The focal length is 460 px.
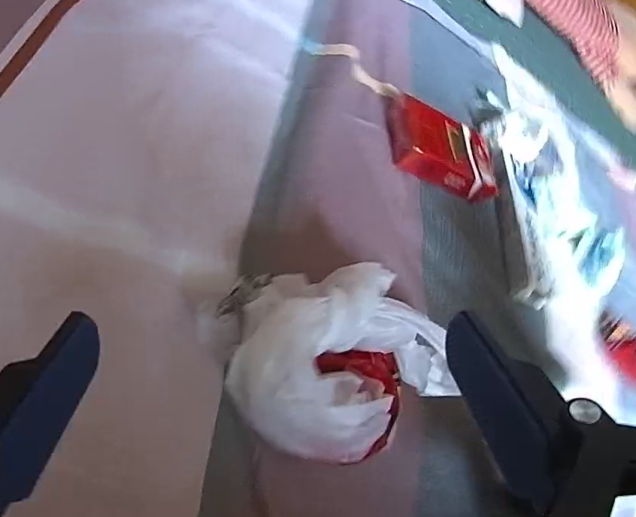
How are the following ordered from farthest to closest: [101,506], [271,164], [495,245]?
[495,245] > [271,164] > [101,506]

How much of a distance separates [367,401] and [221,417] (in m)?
0.064

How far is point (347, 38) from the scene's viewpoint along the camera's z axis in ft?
1.135

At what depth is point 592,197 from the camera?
0.519 metres

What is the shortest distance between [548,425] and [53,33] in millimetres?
269

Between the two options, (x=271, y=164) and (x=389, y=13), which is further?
(x=389, y=13)

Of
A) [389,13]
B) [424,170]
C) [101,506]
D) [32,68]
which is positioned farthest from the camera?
[389,13]

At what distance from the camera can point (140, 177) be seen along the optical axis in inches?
7.91

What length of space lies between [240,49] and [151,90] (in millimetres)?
79

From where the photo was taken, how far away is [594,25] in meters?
0.846

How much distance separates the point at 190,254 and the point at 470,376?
138 millimetres

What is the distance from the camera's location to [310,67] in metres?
0.304

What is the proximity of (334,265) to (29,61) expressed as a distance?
194 millimetres

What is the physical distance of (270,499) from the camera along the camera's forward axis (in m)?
0.179

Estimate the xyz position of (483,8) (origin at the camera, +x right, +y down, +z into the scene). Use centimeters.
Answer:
(27.0, -37.8, 61.4)

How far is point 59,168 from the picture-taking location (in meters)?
0.179

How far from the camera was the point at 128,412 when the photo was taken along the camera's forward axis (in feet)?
0.530

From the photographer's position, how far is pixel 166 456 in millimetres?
163

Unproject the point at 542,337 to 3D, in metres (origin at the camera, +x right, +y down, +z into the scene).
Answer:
(0.178, 0.068, 0.334)

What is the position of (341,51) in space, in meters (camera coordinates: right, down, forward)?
(0.021, -0.159, 0.332)

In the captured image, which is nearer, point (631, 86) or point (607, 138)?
point (607, 138)

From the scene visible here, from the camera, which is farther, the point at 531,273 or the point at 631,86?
the point at 631,86

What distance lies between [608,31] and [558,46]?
214mm
